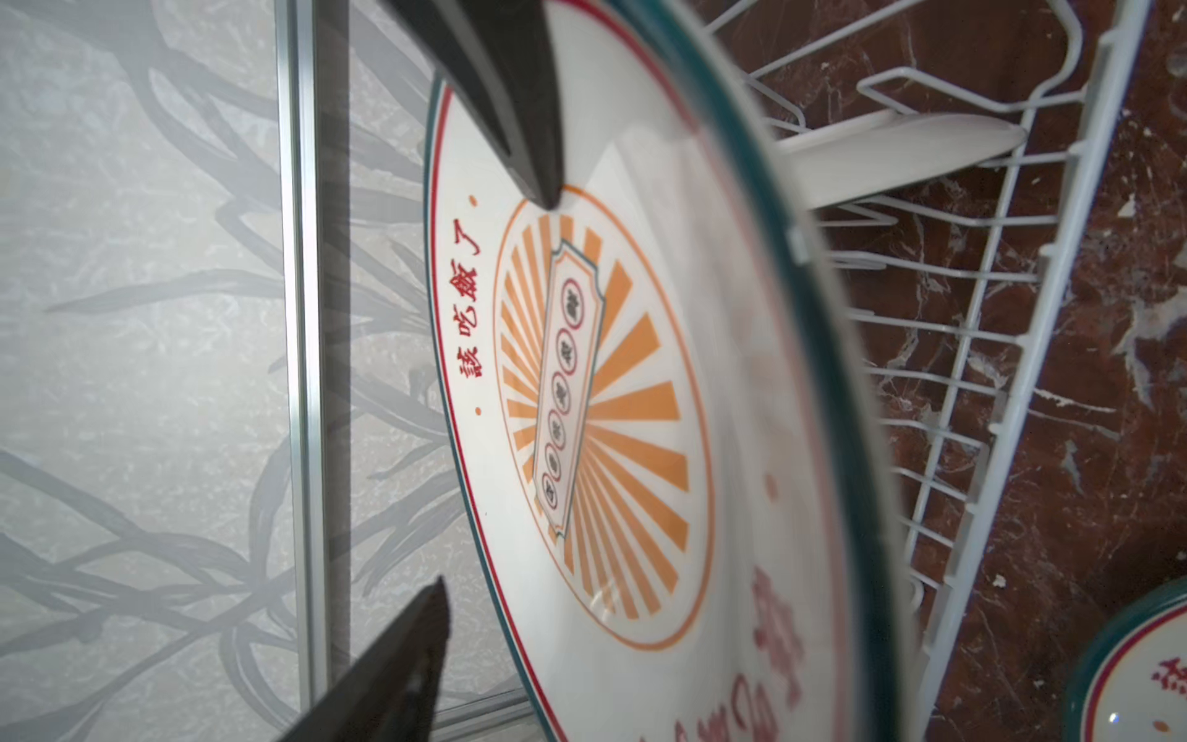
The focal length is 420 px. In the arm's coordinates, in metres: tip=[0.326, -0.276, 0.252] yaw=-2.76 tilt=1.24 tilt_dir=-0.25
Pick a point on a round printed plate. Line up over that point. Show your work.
Round printed plate: pixel (682, 511)
Going straight down, the gripper lands at: (656, 596)
Error right in the picture ≈ 0.017 m
Error up in the picture ≈ 0.022 m
Picture right, in the arm's axes = (cos(yaw), sin(yaw)) = (cos(-2.76), sin(-2.76)) = (-0.928, -0.372)
Picture up, in the arm's axes = (-sin(yaw), cos(yaw)) = (0.372, -0.928)
Move = error right × picture right + error up × picture up = 0.017 × (-0.928, -0.372) + 0.022 × (0.372, -0.928) = (-0.008, -0.027) m
Target = tip + move = (0.326, -0.276) + (-0.008, -0.027) = (0.318, -0.303) m
Length of the move = √((-0.008)² + (-0.027)²) = 0.028 m
Already lined up (within 0.02 m)? 0.028 ≥ 0.02, so no
